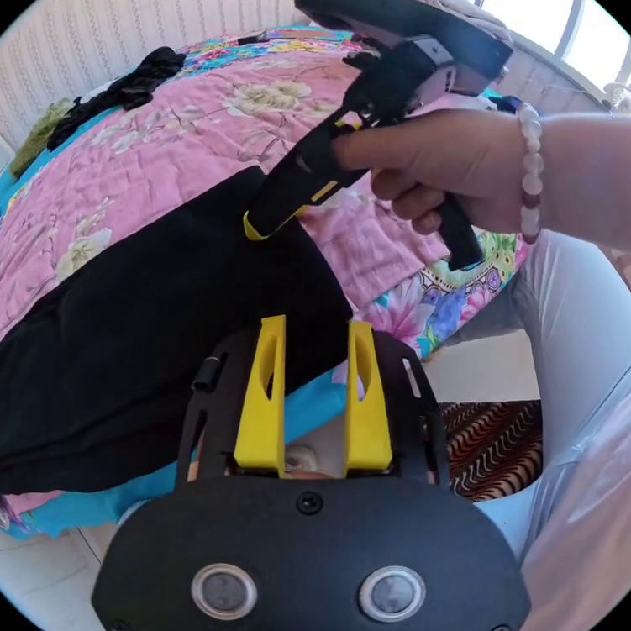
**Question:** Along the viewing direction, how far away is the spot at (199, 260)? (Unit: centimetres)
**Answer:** 20.9 cm

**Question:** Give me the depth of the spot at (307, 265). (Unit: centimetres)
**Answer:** 20.5 cm

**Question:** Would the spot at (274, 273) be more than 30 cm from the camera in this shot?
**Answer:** no

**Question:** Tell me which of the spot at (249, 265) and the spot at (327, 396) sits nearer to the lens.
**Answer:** the spot at (249, 265)

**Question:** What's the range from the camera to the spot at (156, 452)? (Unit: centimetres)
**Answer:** 16.9 cm

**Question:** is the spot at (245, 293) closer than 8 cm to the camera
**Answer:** no

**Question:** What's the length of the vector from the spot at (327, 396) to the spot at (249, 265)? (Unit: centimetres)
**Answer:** 15.7 cm

